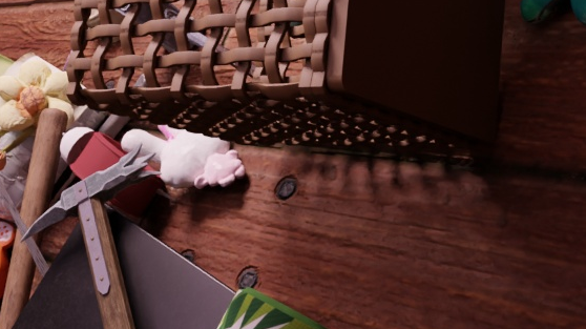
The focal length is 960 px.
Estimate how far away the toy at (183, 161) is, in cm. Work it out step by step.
Opposite edges: (120, 142), (245, 173)
Real size across the line of sight ≈ 11.7 cm
Apparent size = √((245 - 120)² + (173 - 142)²) = 129 px
Depth = focal length · real size / apparent size = 960 · 11.7 / 129 = 87.1 cm
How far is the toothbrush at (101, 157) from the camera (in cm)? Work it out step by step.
Opposite edges: (73, 125), (156, 194)
Real size across the line of sight ≈ 11.5 cm
Apparent size = √((156 - 73)² + (194 - 125)²) = 108 px
Depth = focal length · real size / apparent size = 960 · 11.5 / 108 = 102.2 cm
